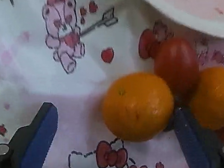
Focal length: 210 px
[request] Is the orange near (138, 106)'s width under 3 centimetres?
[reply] No
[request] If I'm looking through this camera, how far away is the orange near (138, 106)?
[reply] 4.4 inches
